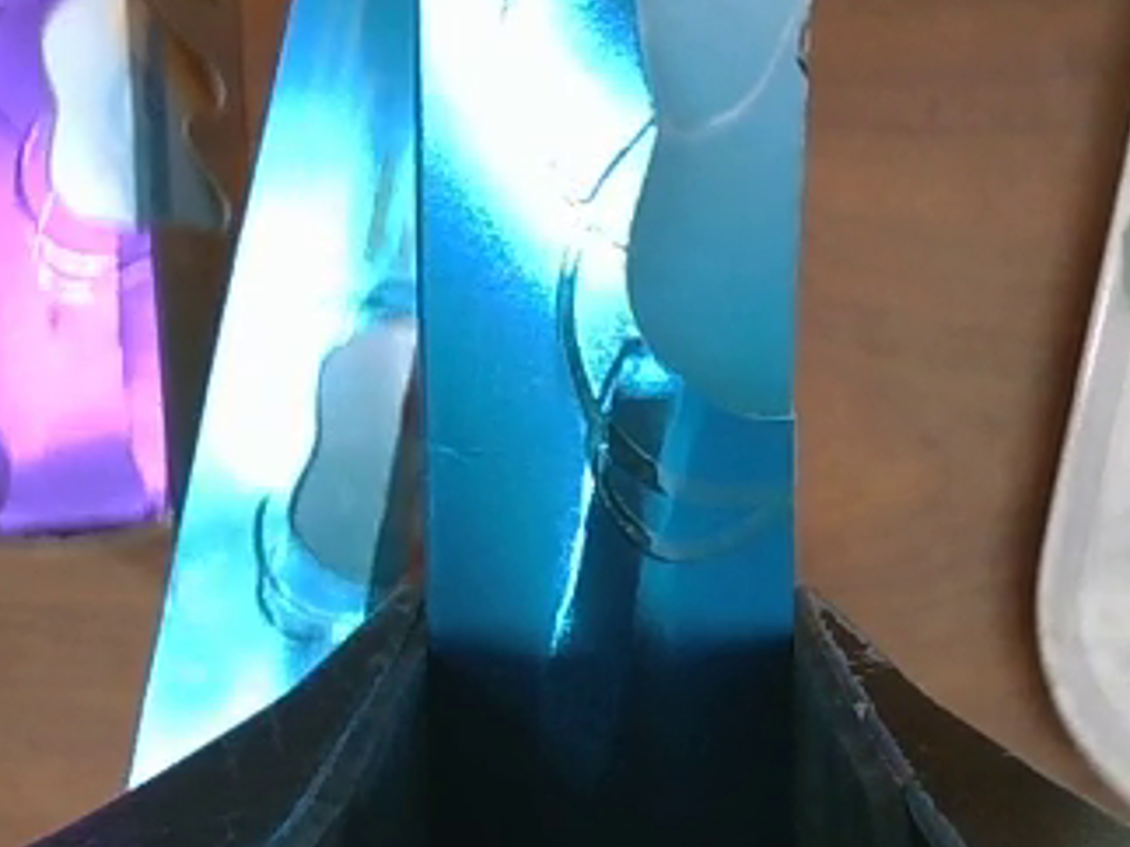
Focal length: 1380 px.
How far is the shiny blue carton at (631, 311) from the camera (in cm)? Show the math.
Physical span ~ 3.3 cm
Opposite edges: (425, 311), (792, 311)
Span in pixels = 792 - 425 = 367 px
Distance = focal length * physical span / span in pixels = 1380 * 3.3 / 367 = 12.4 cm
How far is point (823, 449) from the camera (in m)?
0.28
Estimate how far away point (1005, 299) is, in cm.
28.2
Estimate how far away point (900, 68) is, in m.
0.29
